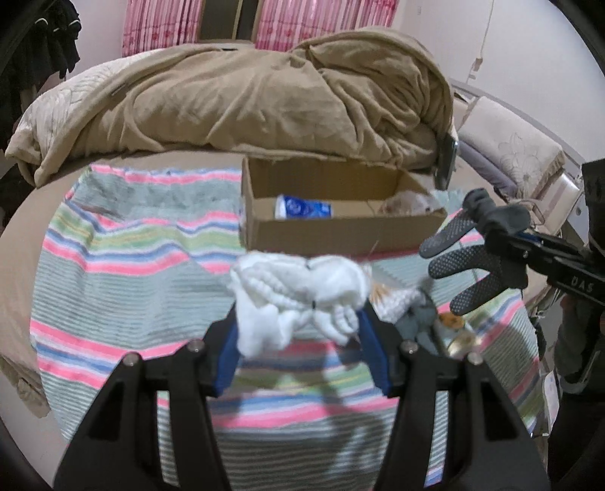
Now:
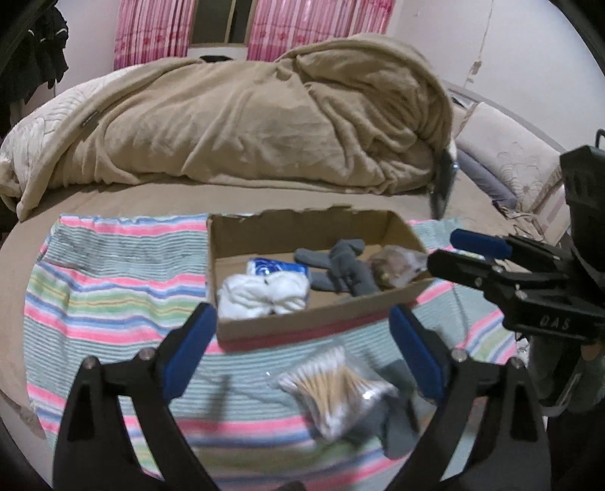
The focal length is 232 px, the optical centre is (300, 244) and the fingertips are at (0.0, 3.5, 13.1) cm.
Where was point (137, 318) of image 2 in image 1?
[167, 246]
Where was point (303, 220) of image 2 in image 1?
[326, 169]
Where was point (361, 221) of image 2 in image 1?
[375, 172]
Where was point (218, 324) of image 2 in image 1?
[258, 223]
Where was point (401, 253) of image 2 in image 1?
[412, 195]
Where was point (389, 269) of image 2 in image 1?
[403, 207]
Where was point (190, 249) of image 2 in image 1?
[219, 194]
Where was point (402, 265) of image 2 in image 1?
[414, 204]
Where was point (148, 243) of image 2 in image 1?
[178, 190]
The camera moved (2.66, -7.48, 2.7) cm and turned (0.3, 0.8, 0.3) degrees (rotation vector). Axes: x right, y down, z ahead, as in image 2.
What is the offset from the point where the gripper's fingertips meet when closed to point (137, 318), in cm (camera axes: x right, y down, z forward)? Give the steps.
Same point in image 1: (167, 246)
Lens distortion: too large to triangulate
Estimated depth ≈ 19.1 cm
Right of the camera ≈ -17.2 cm
Down from the camera ≈ 7.9 cm
Offset = (right, down, depth) - fingertips = (-17.2, 7.9, 19.1) - (0.0, 3.5, 13.1) = (-17.2, 4.4, 6.0) cm
Is that point where the fingertips would close? no
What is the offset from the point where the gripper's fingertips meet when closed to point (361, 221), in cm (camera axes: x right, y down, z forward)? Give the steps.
Same point in image 1: (375, 172)
Lens distortion: too large to triangulate
Estimated depth ≈ 31.0 cm
Right of the camera ≈ 8.3 cm
Down from the camera ≈ -3.1 cm
Offset = (right, down, depth) - fingertips = (8.3, -3.1, 31.0) - (0.0, 3.5, 13.1) = (8.3, -6.6, 17.9) cm
Is that point where the fingertips would close? no
